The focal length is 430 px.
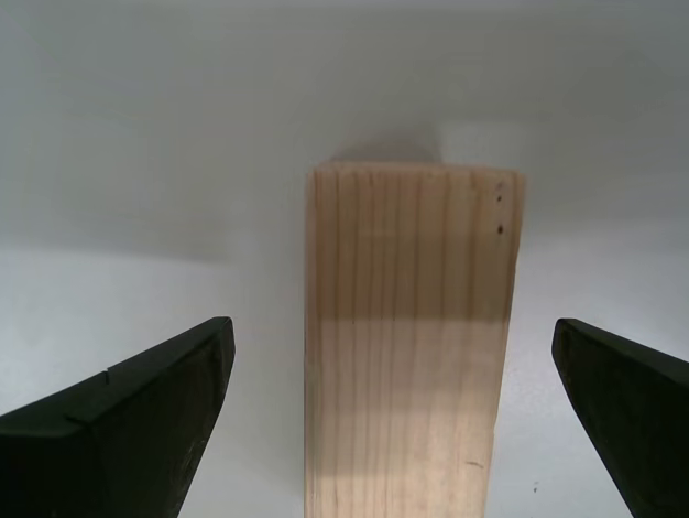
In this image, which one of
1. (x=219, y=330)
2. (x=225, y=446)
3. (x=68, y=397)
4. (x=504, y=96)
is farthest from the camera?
(x=225, y=446)

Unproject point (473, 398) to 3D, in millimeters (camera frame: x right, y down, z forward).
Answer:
(23, 25, 77)

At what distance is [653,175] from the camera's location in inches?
5.15

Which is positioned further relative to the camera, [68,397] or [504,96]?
[504,96]

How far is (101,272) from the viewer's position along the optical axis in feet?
0.458

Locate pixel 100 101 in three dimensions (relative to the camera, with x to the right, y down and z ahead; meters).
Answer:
(-0.072, -0.046, 0.129)

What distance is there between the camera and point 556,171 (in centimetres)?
13.1

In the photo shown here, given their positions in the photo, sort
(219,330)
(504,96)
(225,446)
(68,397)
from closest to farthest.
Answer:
(68,397), (219,330), (504,96), (225,446)

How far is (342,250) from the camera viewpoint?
7.2 cm

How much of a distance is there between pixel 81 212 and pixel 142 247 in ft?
0.069

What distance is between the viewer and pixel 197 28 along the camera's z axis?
124 mm

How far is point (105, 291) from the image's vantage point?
14.1 cm

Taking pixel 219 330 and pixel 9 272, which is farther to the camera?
pixel 9 272

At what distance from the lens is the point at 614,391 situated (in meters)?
0.083

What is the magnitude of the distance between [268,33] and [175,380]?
0.098m

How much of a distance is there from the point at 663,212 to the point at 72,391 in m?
0.161

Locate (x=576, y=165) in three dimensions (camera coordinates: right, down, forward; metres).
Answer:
(0.071, -0.029, 0.131)

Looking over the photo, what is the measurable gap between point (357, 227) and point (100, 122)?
10.2 cm

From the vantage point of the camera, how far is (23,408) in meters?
0.064

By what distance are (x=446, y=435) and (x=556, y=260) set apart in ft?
0.271

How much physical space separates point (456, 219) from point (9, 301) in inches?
5.84

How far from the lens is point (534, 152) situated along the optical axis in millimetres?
130

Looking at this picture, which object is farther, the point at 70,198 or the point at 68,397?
the point at 70,198
